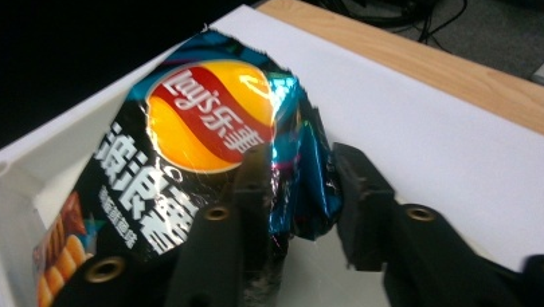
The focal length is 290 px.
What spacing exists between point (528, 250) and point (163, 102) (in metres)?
0.235

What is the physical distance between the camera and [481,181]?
213 millimetres

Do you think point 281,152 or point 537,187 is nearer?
point 281,152

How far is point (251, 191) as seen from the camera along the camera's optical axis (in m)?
0.078

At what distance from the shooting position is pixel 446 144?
0.236 metres

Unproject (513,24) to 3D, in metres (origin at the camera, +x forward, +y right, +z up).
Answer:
(1.228, 1.022, 0.545)

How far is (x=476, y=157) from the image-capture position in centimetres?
22.5

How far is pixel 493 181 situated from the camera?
212 millimetres

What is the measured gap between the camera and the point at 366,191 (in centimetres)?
7.6

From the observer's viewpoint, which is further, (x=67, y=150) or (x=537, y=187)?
(x=67, y=150)

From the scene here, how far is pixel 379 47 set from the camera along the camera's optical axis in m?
0.348

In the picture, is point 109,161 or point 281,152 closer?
point 281,152

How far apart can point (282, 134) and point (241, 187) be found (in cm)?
3.2

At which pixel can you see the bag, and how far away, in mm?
[203,121], 131 mm

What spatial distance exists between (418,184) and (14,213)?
1.044 ft

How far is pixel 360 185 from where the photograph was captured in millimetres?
79

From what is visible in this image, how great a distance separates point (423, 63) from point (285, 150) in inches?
11.54

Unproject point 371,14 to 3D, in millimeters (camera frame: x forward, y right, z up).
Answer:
(1343, 459, 645)
